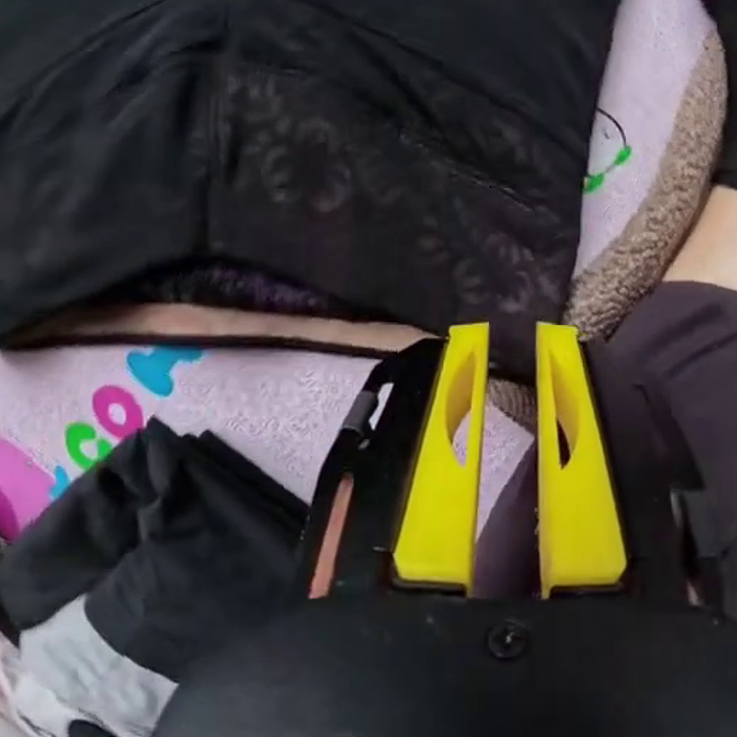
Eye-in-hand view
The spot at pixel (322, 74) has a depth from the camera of 7.5 inches.
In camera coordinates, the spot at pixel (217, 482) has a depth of 10.8 inches.
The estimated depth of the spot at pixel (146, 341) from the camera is 9.8 inches.
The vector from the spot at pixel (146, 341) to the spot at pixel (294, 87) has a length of 6.9 inches.
